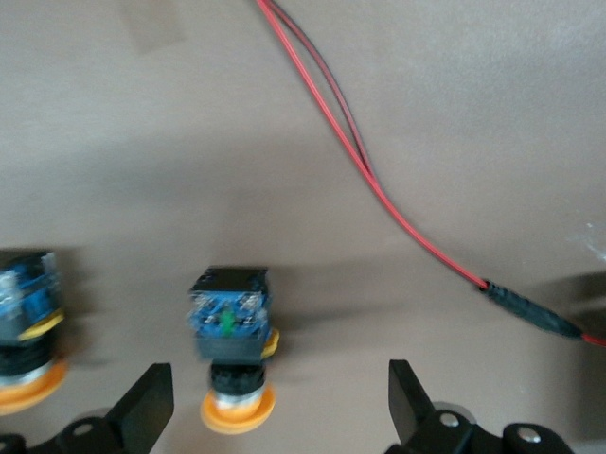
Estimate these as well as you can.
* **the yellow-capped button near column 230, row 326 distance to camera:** 6.8 in
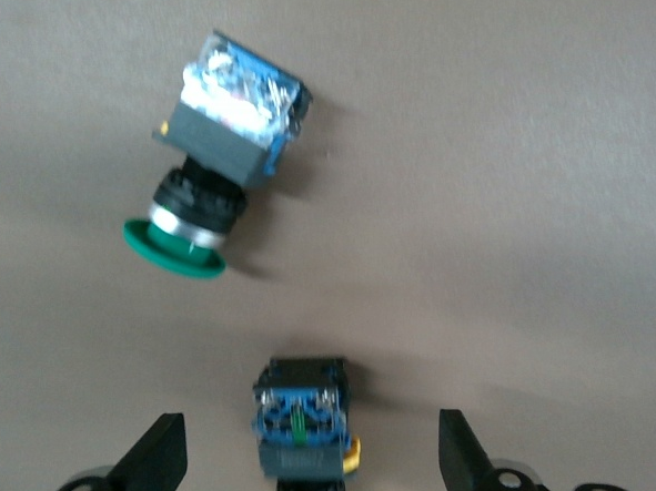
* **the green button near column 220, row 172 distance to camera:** 5.7 in
